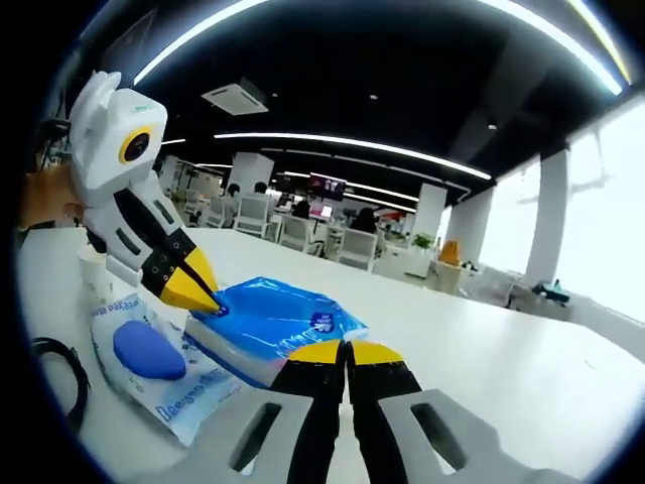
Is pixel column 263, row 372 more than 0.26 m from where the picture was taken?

nope

